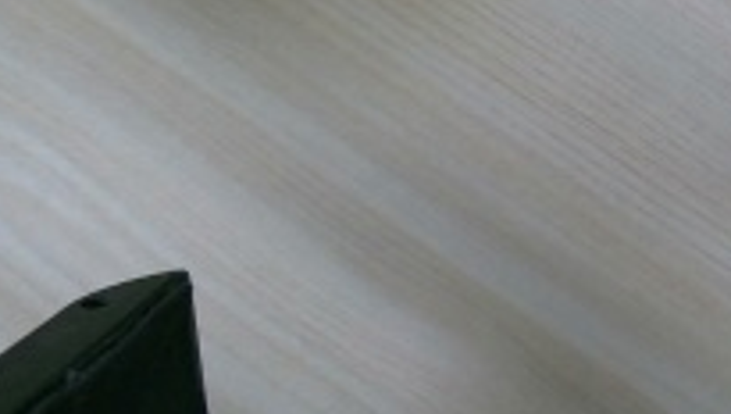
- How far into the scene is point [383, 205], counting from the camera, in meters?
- About 0.165 meters
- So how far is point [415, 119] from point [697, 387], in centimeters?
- About 8.1 centimeters
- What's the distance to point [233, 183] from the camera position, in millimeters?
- About 172 millimeters
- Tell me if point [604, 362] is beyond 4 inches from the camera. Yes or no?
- Yes
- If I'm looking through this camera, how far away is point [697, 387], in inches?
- About 5.9 inches
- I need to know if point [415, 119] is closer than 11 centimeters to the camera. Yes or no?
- No
